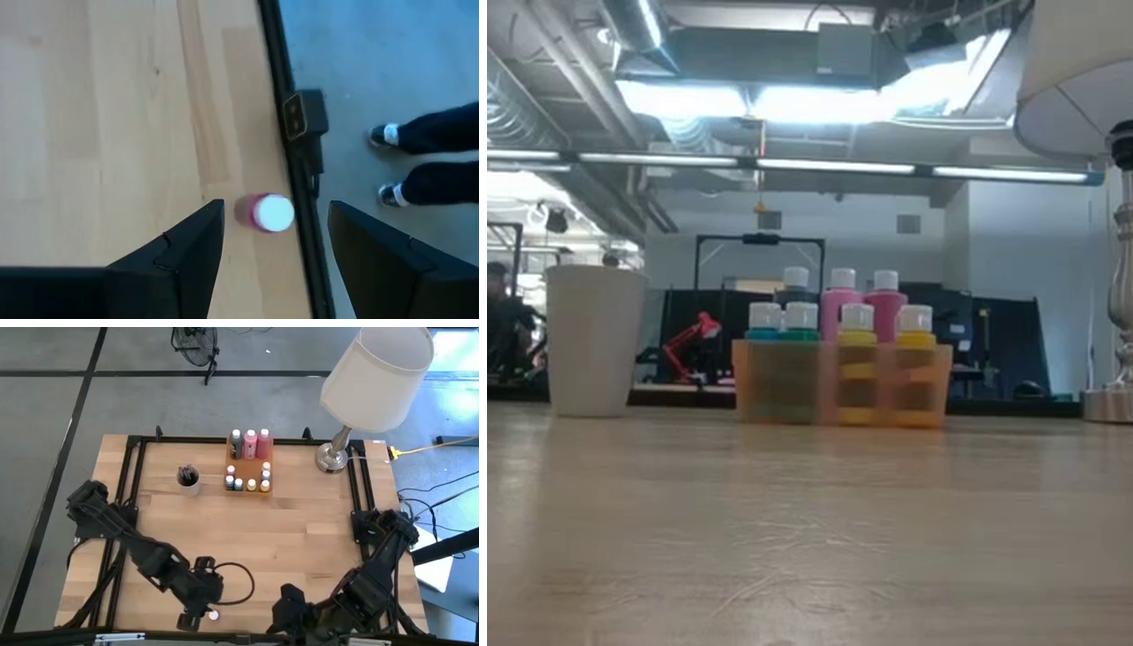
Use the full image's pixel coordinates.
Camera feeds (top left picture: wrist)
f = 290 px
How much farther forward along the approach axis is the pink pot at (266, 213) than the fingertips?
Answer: 9.0cm.
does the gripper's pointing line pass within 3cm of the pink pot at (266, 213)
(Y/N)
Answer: N.
